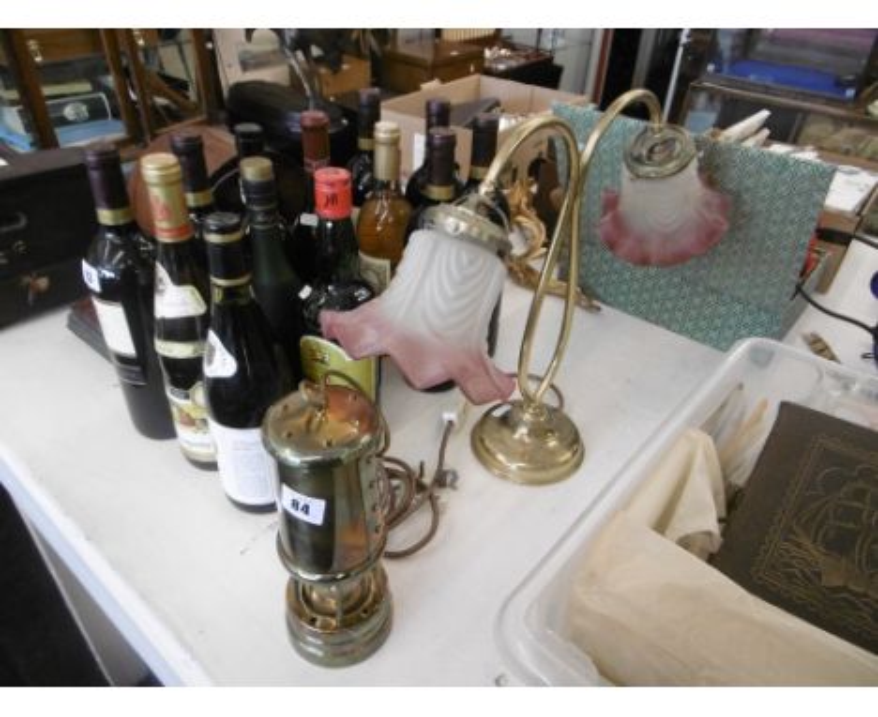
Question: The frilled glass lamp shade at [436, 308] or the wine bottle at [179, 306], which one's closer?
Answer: The frilled glass lamp shade.

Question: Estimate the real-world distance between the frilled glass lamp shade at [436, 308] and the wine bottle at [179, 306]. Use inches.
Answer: About 11.2 inches.

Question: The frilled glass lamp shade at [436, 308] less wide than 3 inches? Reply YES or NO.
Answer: NO.

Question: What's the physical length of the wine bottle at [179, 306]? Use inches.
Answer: About 11.7 inches.

